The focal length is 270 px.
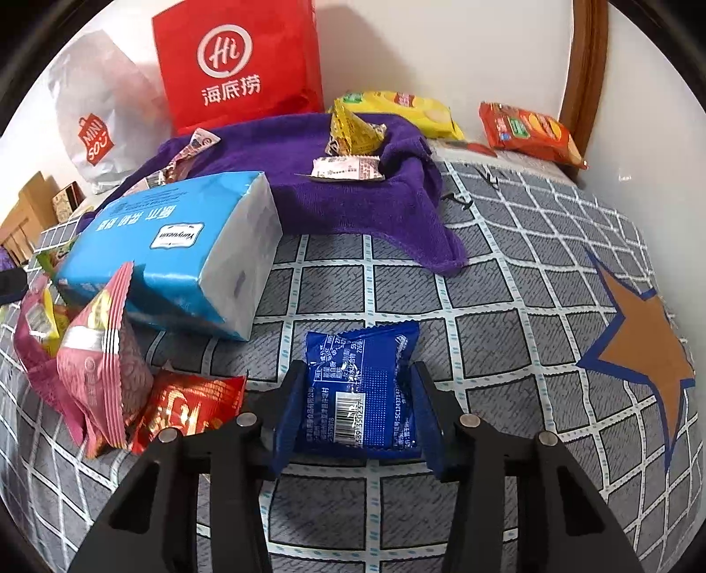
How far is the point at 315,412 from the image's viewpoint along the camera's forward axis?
0.101 m

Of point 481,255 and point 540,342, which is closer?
point 540,342

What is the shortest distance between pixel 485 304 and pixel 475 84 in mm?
442

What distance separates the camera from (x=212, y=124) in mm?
296

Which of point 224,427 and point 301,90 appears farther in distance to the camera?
point 301,90

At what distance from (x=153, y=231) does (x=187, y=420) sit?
0.295 feet

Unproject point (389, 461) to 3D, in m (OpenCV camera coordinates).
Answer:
(0.013, 0.067, 0.098)

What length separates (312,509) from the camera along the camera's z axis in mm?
82

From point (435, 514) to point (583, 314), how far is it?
0.499ft

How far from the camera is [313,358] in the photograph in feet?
0.367

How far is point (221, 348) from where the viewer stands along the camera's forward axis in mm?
128

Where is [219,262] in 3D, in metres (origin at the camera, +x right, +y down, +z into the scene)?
(-0.058, -0.015, 0.102)

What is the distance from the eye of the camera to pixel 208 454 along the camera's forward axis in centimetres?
6.1

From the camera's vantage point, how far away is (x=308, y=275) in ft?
0.523

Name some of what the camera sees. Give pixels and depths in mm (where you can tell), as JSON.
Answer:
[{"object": "orange packet", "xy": [530, 130], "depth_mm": 300}, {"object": "blue snack packet", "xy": [362, 353], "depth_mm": 111}, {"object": "yellow chips bag", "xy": [411, 110], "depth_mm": 299}, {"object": "red bag", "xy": [238, 66]}, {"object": "purple towel", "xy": [309, 194], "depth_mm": 156}, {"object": "pink packet", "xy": [102, 353]}]

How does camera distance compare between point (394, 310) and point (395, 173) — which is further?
point (395, 173)

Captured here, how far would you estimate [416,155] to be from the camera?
0.587ft

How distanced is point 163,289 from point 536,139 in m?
0.477
